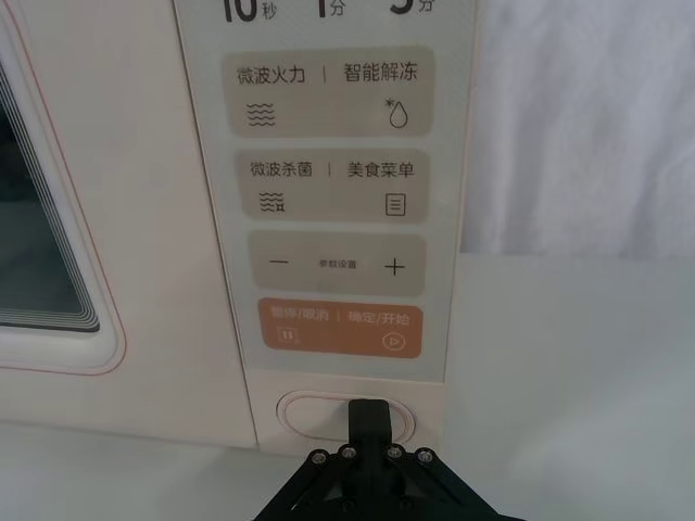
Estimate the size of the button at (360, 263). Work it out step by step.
Physical size ≈ 5.8 cm
Edge pixels: (251, 260), (425, 266)
Apparent size = sqrt((425 - 251)^2 + (266 - 260)^2) = 174 px
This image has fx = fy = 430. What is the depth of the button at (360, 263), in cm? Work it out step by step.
Distance from the camera = focal length * physical size / apparent size = 430 * 5.8 / 174 = 14.3 cm
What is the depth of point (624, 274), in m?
0.350
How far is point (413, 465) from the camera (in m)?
0.136
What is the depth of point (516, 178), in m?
0.427
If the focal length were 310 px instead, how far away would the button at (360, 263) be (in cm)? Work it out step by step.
Distance from the camera = focal length * physical size / apparent size = 310 * 5.8 / 174 = 10.3 cm
